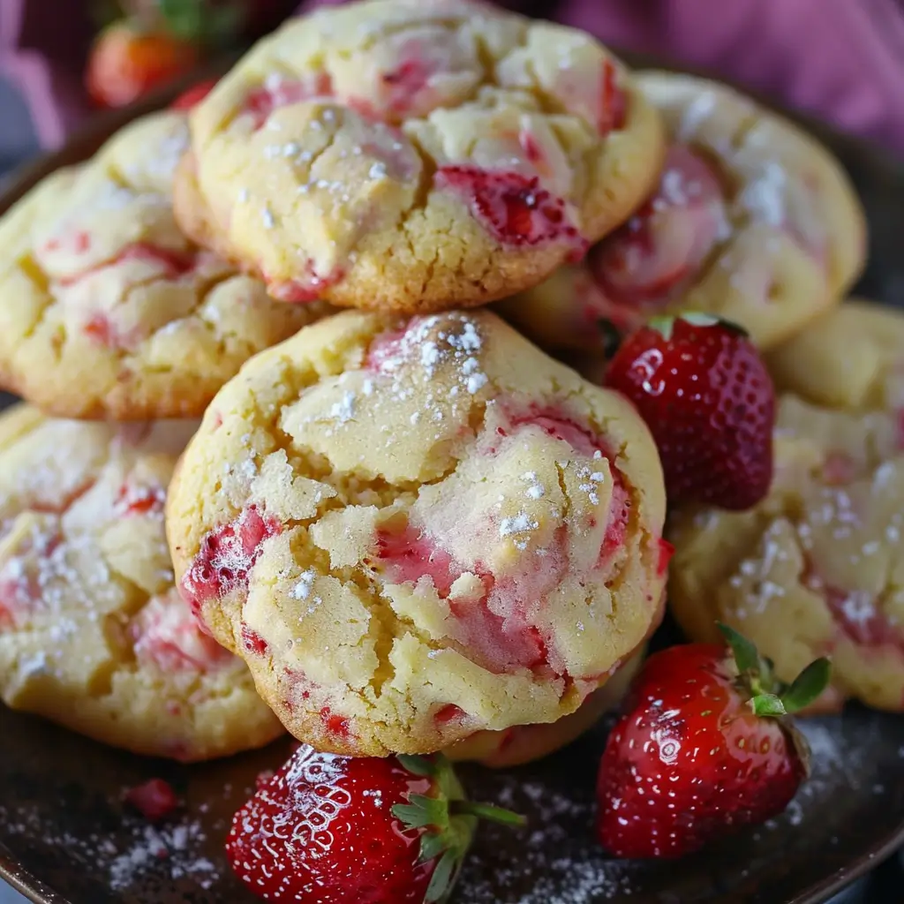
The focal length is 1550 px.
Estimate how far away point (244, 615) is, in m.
0.218
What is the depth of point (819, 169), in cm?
28.6
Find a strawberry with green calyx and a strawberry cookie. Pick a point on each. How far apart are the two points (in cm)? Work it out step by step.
Strawberry with green calyx: at (702, 749), depth ≈ 22.5 cm
Strawberry cookie: at (420, 532), depth ≈ 22.0 cm
Gap in the image plane ≈ 5.2 cm
Depth gap = 22.5 - 22.0 = 0.5 cm
Straight-line distance = sqrt(gap in the image plane^2 + depth gap^2) = sqrt(5.2^2 + 0.5^2) = 5.2 cm
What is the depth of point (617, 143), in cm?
25.2
